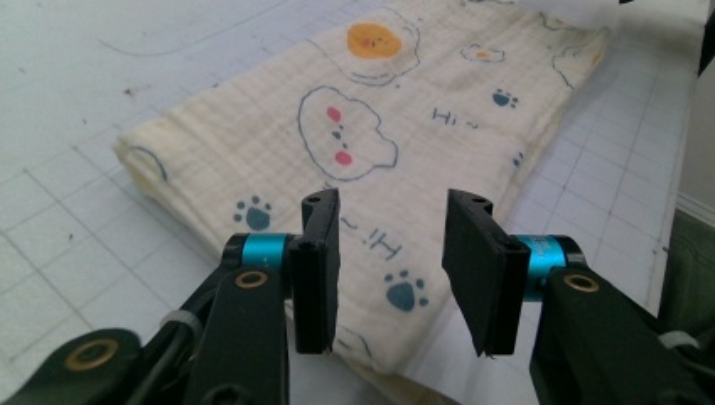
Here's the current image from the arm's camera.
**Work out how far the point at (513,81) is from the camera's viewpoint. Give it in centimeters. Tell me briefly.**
That's 23.1 cm.

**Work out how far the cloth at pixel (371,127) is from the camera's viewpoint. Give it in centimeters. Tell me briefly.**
That's 19.3 cm.

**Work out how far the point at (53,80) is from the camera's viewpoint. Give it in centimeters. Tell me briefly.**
That's 18.6 cm.

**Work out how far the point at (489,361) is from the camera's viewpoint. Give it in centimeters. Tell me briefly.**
That's 12.6 cm.

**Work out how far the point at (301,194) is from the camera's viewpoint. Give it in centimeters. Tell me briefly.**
That's 15.9 cm.

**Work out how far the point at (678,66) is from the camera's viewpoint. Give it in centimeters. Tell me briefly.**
That's 29.8 cm.

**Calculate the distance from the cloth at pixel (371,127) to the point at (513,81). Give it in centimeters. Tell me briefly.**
Roughly 10.6 cm in a straight line.

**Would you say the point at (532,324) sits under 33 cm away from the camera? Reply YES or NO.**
YES

